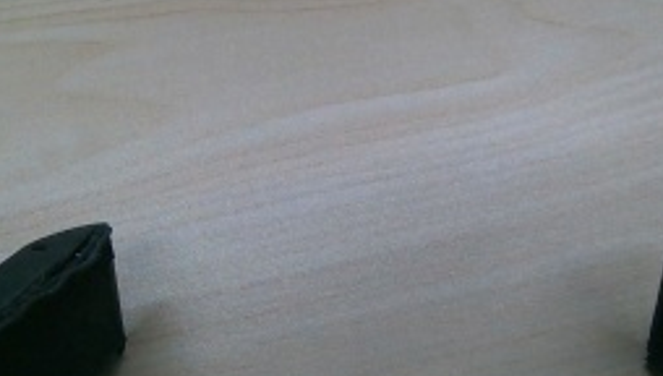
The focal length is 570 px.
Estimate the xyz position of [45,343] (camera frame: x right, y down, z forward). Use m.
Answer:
(-0.035, 0.019, 0.069)

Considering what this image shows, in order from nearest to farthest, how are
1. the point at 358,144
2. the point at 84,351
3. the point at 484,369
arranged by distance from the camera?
1. the point at 84,351
2. the point at 484,369
3. the point at 358,144

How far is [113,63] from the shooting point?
0.13 meters

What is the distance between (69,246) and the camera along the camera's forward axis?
3.10 inches

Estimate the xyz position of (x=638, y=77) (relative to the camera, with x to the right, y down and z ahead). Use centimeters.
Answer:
(7.0, -2.5, 12.9)

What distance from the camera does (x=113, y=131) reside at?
12.3 cm

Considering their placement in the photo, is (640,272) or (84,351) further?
(640,272)

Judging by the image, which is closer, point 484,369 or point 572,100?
point 484,369

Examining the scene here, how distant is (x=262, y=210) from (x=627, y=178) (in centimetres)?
7.5

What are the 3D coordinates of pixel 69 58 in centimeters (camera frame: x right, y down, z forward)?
(-6.1, -3.0, 13.3)

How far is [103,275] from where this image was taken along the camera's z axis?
0.08m

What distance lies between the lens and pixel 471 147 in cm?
12.0

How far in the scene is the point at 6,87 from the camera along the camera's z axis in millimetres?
129

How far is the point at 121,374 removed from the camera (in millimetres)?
99

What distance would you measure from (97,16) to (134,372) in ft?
0.28

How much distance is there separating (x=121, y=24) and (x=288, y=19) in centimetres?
4.0

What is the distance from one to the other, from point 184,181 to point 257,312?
3.2cm

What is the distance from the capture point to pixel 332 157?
12.0cm

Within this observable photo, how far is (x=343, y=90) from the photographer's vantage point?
0.421 ft

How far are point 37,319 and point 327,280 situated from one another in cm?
5.2

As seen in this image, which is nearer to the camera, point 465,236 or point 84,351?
point 84,351

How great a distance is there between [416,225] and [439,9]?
0.06 meters

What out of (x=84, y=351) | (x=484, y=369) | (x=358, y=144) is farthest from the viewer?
(x=358, y=144)
